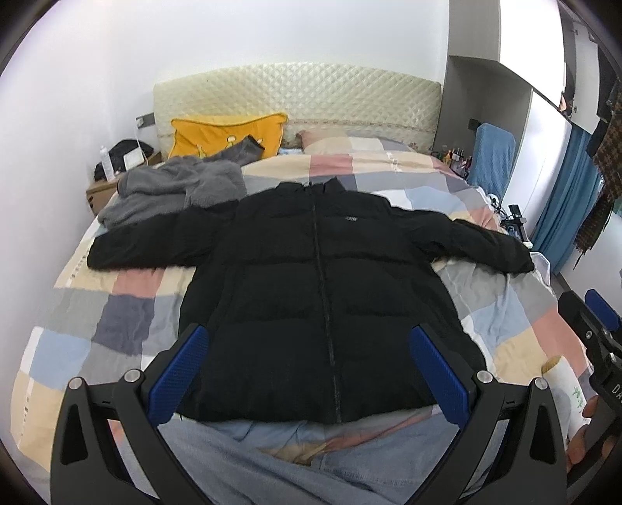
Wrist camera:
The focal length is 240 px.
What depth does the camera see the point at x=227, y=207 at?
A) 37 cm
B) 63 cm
B
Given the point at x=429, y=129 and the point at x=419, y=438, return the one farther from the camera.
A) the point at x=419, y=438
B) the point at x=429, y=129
B
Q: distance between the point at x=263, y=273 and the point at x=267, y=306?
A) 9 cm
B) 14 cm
A
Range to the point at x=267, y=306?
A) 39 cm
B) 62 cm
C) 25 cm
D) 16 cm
A
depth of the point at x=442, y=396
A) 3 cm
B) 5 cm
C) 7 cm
C
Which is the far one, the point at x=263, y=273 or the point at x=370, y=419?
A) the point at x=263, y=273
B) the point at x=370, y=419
A
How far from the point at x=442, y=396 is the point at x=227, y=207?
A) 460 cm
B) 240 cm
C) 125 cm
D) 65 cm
D
